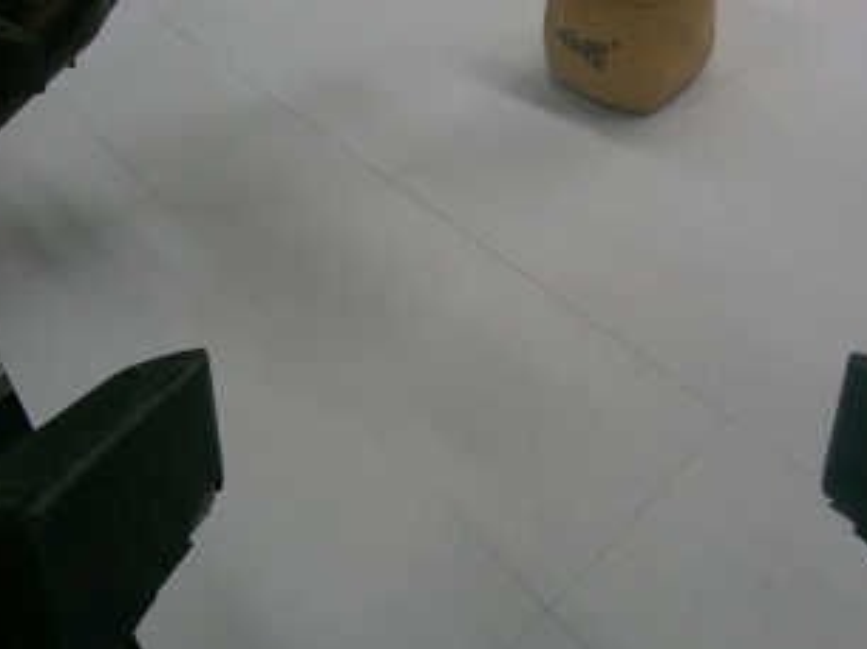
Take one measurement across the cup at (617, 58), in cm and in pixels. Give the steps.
True size ≈ 7.8 cm
Edges: (548, 58), (709, 58)
Size in the image = 709 − 548 = 161 px
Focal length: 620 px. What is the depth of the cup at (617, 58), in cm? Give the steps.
Distance = focal length × true size / size in the image = 620 × 7.8 / 161 = 30.0 cm
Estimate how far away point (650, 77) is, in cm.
28.7
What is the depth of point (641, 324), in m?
0.243
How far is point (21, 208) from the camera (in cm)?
36.5
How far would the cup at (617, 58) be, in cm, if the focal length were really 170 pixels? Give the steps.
Distance = focal length × true size / size in the image = 170 × 7.8 / 161 = 8.2 cm
